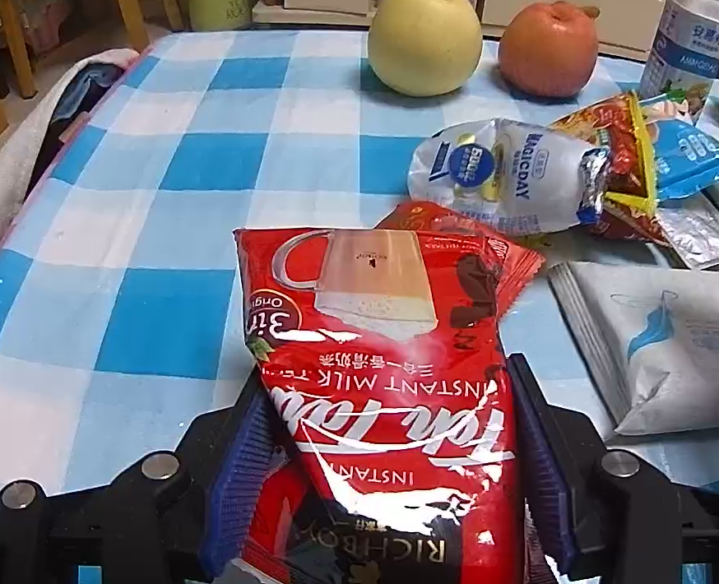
(1) Distance between the spot at (289,127) and the blue-checked table at (122,188) please
Roughly is fine.
Solution: 110 mm
(2) What depth does the camera see the blue-checked table at (122,188) at? Roughly is fine.
Solution: 258 mm
(3) In this image, is the red instant milk tea packet at (385,345) over 200 mm away from the camera?
Solution: nope
